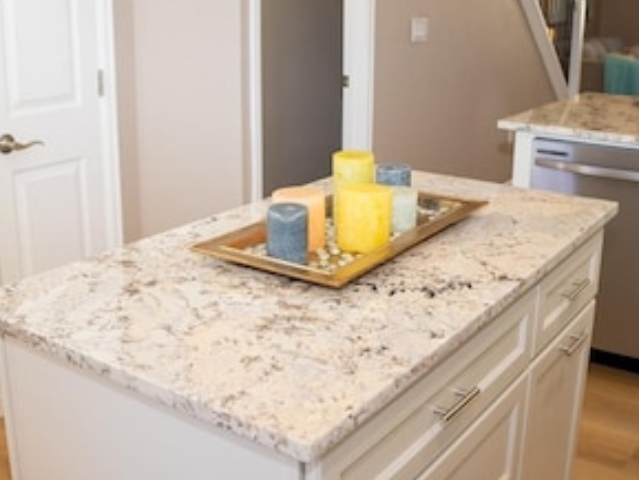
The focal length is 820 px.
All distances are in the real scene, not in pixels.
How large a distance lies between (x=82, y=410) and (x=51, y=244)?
1686 millimetres

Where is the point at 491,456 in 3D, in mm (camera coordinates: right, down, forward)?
(345, 432, 1708)

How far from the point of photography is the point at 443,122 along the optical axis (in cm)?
443

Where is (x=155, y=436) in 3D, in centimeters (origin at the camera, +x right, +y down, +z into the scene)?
(-25, 30, 128)

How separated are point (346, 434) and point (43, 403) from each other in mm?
617

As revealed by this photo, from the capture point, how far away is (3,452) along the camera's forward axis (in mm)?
2671

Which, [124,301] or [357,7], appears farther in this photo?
[357,7]

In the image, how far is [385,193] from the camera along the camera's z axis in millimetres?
1653

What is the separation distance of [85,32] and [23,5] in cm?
26

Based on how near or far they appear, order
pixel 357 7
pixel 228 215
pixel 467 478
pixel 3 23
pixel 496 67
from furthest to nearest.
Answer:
pixel 496 67 → pixel 357 7 → pixel 3 23 → pixel 228 215 → pixel 467 478

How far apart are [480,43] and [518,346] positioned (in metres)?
3.32

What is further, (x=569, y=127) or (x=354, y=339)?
(x=569, y=127)

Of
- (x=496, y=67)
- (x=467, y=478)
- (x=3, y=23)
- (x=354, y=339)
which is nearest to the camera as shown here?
(x=354, y=339)

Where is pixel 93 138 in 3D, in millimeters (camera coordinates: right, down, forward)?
(-835, -378, 2979)

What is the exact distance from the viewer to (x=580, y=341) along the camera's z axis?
2.10 metres

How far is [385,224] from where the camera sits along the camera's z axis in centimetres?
168

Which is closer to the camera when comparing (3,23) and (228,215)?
(228,215)

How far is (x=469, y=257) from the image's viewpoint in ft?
5.67

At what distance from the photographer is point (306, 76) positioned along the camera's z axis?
14.8 feet

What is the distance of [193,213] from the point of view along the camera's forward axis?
10.5ft

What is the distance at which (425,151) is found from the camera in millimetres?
4300

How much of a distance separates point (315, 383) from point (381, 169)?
0.87 m

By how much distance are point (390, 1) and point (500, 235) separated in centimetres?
223
